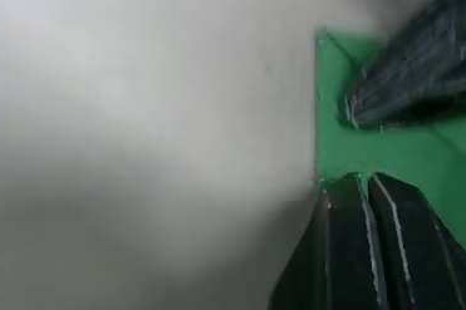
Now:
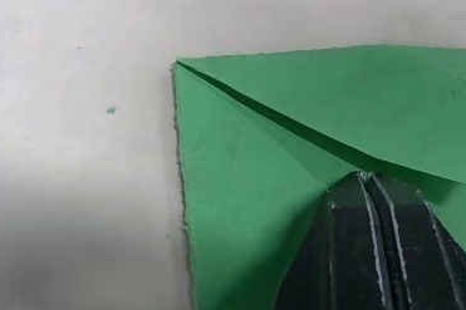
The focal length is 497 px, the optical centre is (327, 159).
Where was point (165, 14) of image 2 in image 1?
out of view
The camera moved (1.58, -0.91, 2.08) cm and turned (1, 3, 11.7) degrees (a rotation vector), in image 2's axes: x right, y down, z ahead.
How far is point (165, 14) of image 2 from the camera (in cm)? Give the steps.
Same point in image 1: out of view, so can't triangulate
Depth ≈ 12.4 cm
